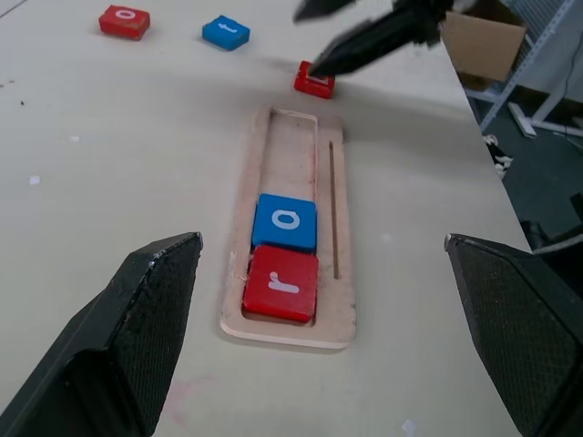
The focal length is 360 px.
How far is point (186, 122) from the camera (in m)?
0.220
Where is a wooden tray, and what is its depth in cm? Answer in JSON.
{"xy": [296, 150], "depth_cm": 22.6}
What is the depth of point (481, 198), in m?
0.243
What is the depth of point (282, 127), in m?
0.238
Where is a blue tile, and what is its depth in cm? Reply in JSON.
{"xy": [284, 218], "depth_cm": 18.0}
